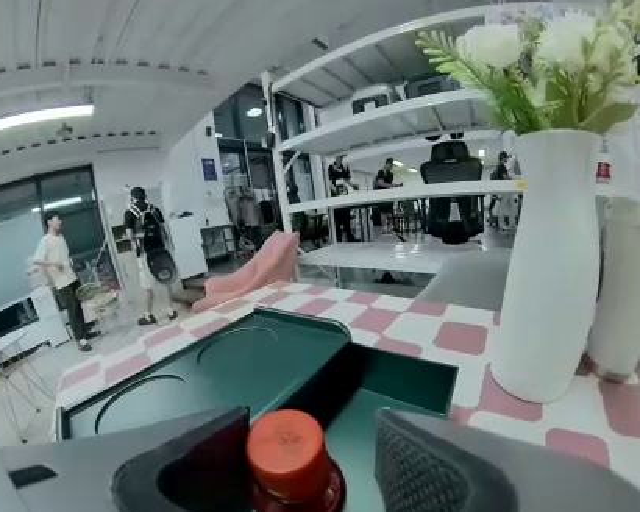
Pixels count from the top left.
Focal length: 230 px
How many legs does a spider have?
A spider has eight legs.
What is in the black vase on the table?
The vase is white; it holds white flowers and greenery.
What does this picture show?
It shows a gripper at a checkered table holding a dark red item with an orange-red top over a green tray, with a flower vase nearby and people in the room behind.
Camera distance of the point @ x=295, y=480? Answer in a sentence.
The depth of the point @ x=295, y=480 is 0.2 ft.
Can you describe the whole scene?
A gripper reaches over a dark green tray on a pink and white checkered table, beside a vase of flowers. Behind the table are white metal shelves, a pink chair and a black office chair. Several people are standing around the bright, white-walled room.
